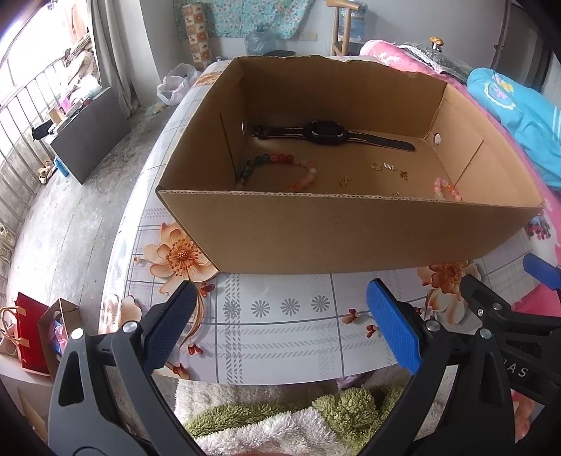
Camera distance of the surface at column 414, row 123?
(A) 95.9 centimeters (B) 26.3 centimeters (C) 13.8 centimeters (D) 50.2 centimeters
B
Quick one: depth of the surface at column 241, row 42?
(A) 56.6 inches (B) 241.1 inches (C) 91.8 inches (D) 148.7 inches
A
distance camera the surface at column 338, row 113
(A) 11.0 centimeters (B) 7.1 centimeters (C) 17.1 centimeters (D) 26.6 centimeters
D
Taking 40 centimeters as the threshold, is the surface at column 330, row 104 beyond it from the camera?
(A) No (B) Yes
A
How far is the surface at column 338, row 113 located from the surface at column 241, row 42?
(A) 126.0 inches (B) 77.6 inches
B
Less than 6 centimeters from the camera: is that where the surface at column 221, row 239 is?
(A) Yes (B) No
B
